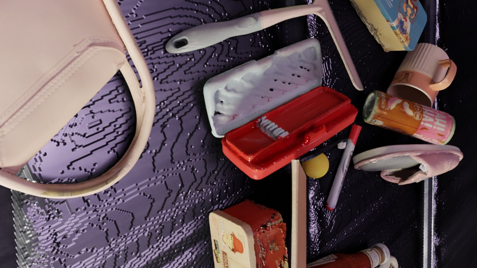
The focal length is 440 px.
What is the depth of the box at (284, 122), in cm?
57.6
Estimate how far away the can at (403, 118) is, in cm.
74.9
